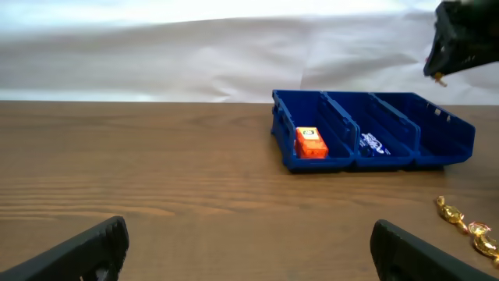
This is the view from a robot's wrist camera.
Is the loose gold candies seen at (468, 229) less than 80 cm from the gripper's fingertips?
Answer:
Yes
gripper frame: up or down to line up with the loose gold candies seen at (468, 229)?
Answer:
Down
